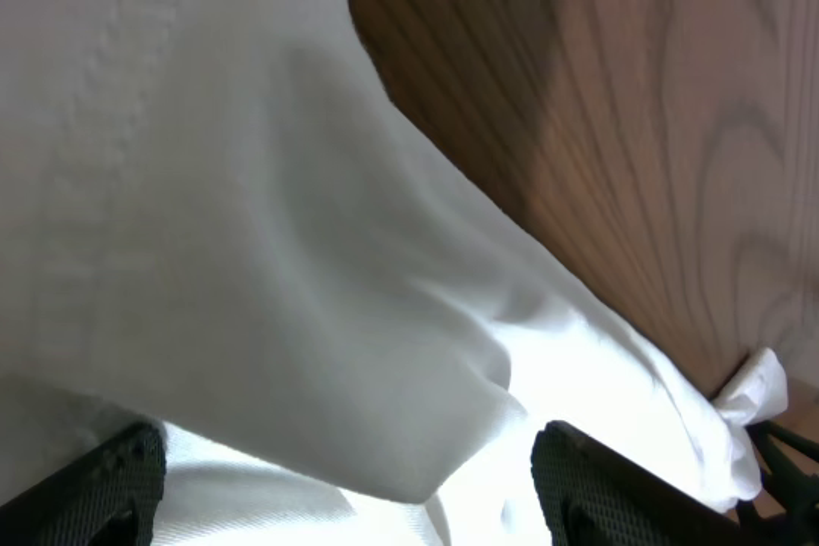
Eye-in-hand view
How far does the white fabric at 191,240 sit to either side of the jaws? Left 2.5 centimetres
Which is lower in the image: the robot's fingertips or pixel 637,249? The robot's fingertips
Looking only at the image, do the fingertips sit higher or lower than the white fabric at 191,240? Lower
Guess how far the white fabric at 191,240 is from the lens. 8.0 centimetres
